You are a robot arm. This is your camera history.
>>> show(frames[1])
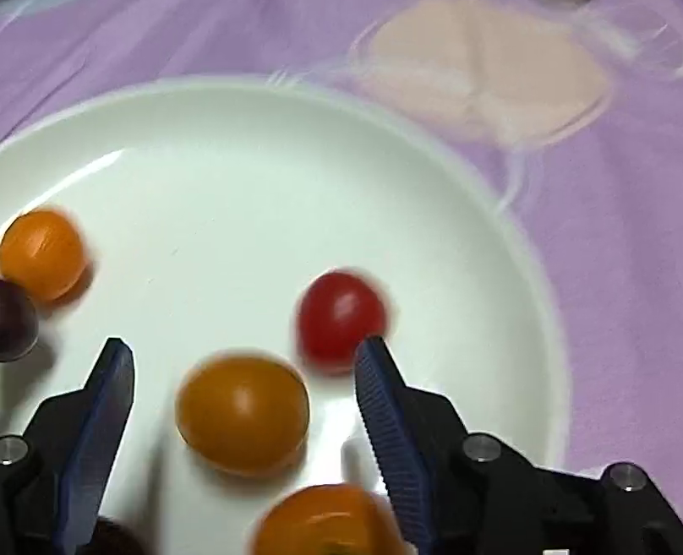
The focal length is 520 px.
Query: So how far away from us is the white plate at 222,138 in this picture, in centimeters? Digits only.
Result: 21.8
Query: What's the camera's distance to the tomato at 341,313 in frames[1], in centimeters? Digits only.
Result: 15.5
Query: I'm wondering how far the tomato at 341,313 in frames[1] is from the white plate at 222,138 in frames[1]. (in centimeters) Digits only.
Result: 10.8
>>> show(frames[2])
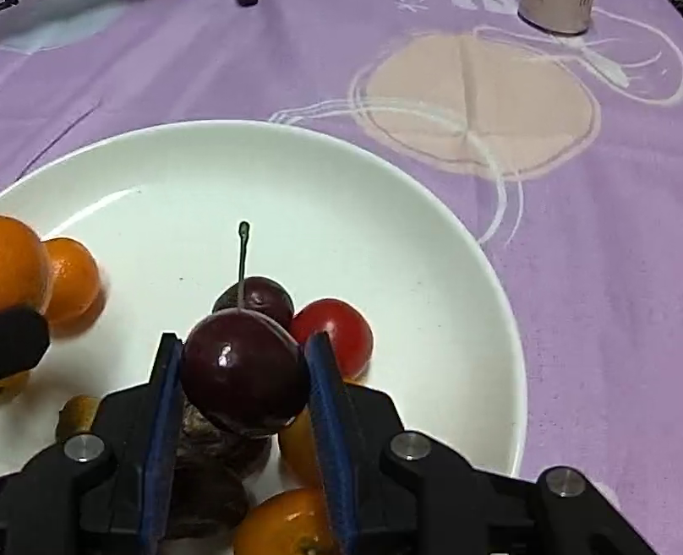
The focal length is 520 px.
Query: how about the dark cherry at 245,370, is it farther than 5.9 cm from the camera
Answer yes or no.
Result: Yes.
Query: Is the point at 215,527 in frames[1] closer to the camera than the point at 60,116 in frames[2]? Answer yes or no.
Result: Yes.
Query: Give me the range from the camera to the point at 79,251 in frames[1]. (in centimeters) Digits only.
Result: 17.5
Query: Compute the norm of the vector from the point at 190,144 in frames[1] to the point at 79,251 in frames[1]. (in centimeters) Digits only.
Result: 7.2
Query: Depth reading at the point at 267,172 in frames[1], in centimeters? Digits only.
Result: 21.4
